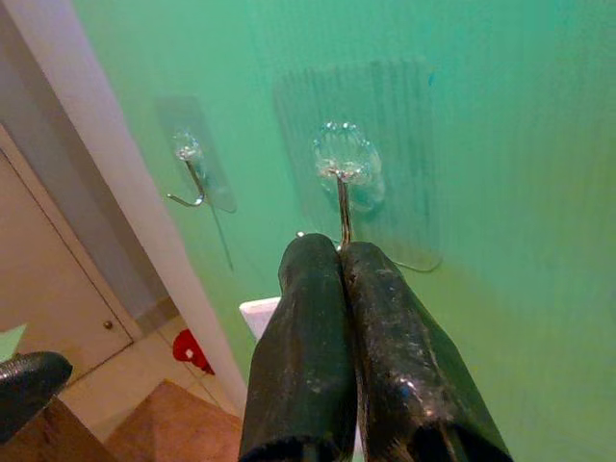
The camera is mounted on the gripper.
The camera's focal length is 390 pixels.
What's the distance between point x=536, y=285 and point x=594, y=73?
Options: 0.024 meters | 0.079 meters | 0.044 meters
0.044 meters
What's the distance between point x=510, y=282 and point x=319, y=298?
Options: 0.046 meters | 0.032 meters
0.046 meters
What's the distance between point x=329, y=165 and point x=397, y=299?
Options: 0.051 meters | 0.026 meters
0.051 meters
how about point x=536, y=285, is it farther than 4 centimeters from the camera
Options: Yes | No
Yes
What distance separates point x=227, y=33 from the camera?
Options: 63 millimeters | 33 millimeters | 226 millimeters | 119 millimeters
119 millimeters
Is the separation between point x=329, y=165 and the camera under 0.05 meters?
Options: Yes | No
No
